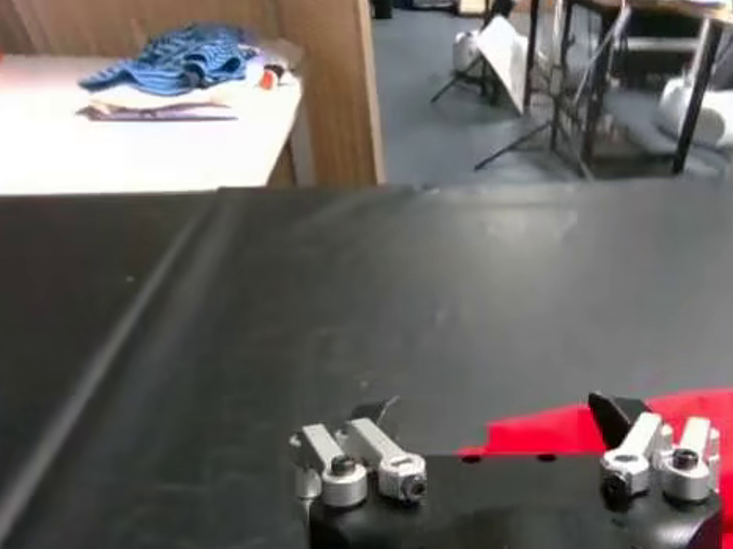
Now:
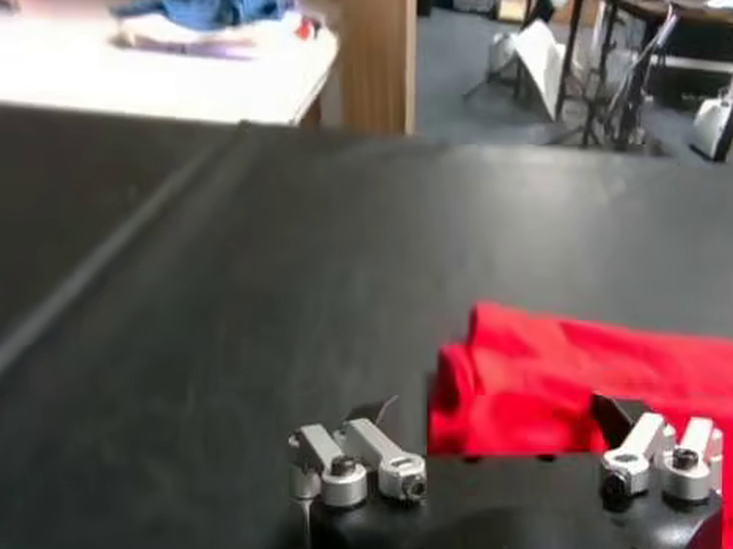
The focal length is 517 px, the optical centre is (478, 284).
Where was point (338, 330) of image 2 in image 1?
[330, 394]
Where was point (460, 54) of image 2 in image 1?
[424, 55]
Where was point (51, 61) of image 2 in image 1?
[29, 142]
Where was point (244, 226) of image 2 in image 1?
[235, 300]
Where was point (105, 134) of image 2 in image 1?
[94, 217]
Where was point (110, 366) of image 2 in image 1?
[137, 453]
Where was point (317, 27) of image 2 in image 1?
[280, 73]
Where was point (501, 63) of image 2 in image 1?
[466, 62]
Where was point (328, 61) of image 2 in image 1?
[294, 108]
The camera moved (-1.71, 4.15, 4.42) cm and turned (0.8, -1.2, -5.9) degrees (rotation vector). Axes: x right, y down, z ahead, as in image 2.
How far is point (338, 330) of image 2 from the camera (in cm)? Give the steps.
Match in image 1: (330, 394)
Lens distortion: small
With the camera's turn undone = (330, 394) rotated by (-0.8, 1.2, 5.9) degrees = (330, 386)
Disparity in y = 386 - 330 = 56 px
Pixels from centre = 386 - 284 = 102 px
Depth = (focal length · move down - pixels from centre · move ahead) / disparity = (517 · 4.15 - 102 · 4.42) / 56 = (2145.55 - 450.84) / 56 = 1694.71 / 56 = 30.3 cm
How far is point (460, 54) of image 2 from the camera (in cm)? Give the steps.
Match in image 1: (424, 55)
Lens distortion: small
With the camera's turn undone = (424, 55) rotated by (-0.8, 1.2, 5.9) degrees = (458, 60)
Disparity in y = 60 - 54 = 6 px, too small to triangulate
Depth by eye ≈ 407.0 cm
